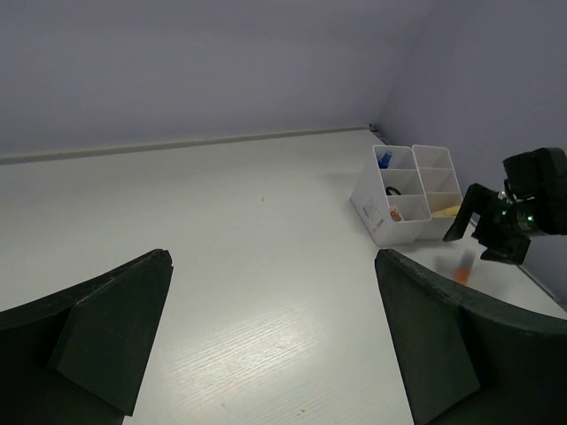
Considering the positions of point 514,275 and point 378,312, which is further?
point 514,275

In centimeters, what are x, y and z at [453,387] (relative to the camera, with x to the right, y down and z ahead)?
(4.1, 4.1, 8.4)

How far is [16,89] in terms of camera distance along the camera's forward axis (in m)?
0.551

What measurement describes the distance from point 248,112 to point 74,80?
35.4 cm

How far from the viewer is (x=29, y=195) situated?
549 millimetres

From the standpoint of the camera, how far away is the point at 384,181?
0.678 m

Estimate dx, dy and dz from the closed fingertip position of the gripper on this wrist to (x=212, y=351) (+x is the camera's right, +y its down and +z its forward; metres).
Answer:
(-0.091, 0.159, 0.302)

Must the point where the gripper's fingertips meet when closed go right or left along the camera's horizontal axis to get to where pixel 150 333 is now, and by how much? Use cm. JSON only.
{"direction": "left", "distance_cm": 4.5}

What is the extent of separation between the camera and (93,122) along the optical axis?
650 mm

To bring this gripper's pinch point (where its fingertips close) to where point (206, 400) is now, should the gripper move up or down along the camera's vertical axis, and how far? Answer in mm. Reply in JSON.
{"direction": "down", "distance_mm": 202}

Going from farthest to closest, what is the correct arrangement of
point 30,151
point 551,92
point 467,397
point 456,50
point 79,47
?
point 456,50, point 551,92, point 30,151, point 79,47, point 467,397

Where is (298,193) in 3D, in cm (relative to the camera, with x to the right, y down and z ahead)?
(2.5, -5.0, 72.4)

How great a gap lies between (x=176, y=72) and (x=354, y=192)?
42.8 cm

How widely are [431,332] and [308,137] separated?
0.833 metres

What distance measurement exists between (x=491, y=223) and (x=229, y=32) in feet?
1.905

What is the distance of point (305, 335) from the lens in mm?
501

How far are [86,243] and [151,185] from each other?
0.536 feet

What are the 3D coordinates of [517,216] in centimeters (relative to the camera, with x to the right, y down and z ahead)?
(34.4, -0.2, 51.0)

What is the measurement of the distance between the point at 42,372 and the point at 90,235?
0.517m

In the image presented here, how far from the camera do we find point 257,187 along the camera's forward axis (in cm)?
70.5

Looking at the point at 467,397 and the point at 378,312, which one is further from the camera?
the point at 378,312

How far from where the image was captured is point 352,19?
766 millimetres

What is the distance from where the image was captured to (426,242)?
719 mm

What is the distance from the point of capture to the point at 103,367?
3.78 inches

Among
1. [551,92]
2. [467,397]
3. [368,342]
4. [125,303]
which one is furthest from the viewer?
[551,92]

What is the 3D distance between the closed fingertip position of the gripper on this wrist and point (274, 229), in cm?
48.5

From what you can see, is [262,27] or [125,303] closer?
[125,303]
